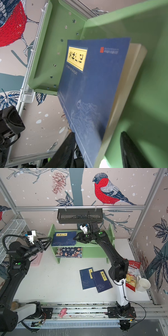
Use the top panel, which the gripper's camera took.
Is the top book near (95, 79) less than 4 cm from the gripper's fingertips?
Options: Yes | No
No
